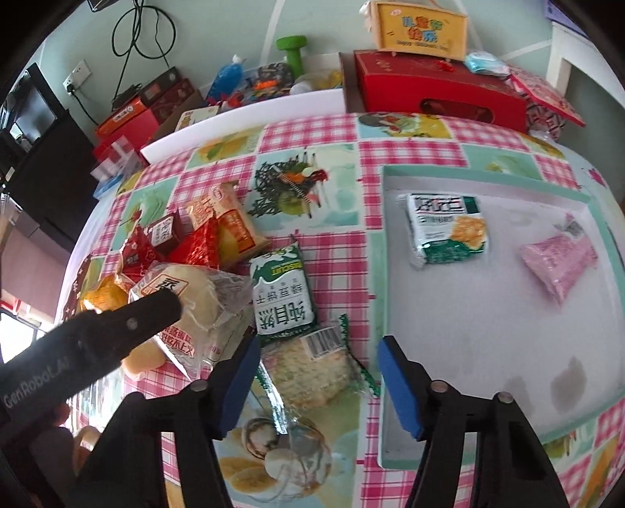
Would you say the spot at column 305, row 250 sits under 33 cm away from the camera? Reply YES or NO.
YES
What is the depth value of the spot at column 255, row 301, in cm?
Depth: 17 cm.
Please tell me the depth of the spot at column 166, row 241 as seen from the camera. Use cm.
Looks like 22 cm.
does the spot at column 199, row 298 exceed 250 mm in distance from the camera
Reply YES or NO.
NO
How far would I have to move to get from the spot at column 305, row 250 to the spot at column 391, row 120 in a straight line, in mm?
They're about 215 mm apart.
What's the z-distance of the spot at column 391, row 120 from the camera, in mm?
Roughly 255 mm.
